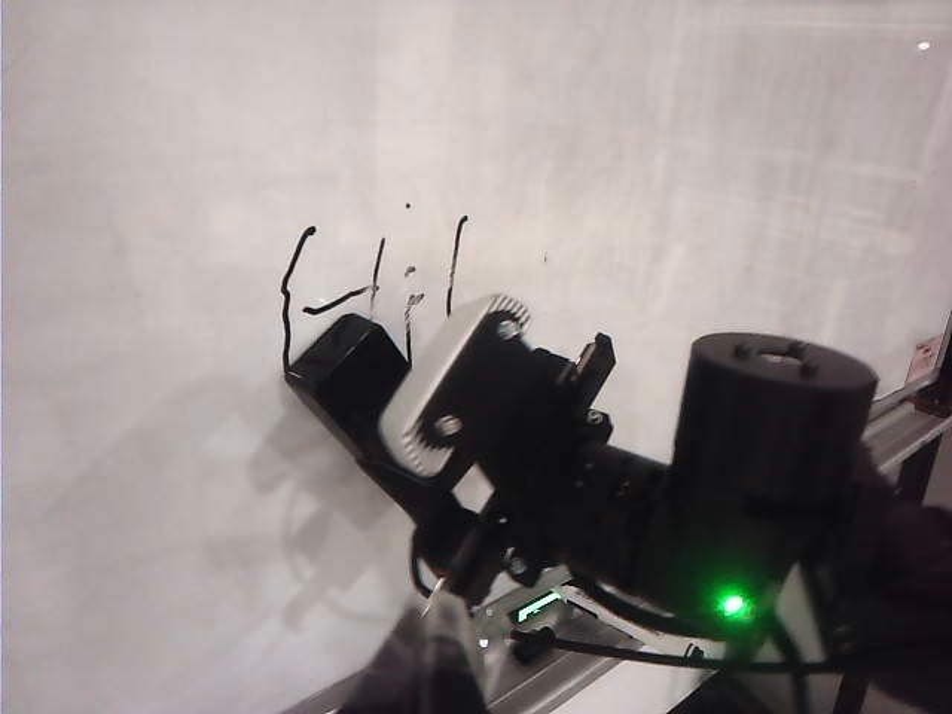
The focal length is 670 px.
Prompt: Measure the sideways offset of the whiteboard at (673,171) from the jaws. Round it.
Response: right: 0.13 m

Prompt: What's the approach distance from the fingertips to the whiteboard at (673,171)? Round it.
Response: 0.41 m

